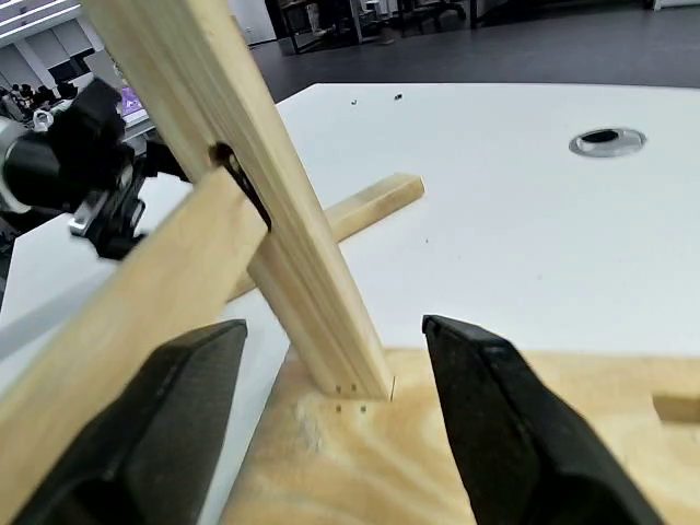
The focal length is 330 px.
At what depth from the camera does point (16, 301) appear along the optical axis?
41.3cm

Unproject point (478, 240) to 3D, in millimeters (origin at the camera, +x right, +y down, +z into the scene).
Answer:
(97, -34, 247)

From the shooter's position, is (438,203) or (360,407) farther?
(438,203)

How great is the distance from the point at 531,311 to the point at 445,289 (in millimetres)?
52

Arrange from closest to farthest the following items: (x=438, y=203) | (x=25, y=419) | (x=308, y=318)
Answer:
1. (x=25, y=419)
2. (x=308, y=318)
3. (x=438, y=203)

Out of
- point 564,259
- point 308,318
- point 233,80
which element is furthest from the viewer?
point 564,259

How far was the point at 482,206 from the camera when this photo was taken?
273 millimetres

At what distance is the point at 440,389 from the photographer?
0.09 m

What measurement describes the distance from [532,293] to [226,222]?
181 millimetres

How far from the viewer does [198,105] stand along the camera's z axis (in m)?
0.10

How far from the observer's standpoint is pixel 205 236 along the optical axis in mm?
102

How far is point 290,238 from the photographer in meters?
0.12

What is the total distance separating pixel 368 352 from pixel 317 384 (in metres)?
0.03

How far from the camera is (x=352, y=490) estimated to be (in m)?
0.13

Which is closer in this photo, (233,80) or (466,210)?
(233,80)

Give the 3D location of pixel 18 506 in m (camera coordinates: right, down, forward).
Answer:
(-0.067, 0.045, 0.064)

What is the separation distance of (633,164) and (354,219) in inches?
8.70

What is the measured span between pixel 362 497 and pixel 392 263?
0.554ft

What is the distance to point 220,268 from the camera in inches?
4.00

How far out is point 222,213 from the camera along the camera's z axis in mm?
107

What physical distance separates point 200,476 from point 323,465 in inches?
3.06

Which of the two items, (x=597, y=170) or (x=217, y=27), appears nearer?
(x=217, y=27)

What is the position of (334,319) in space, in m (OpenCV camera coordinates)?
(-0.005, 0.014, 0.135)
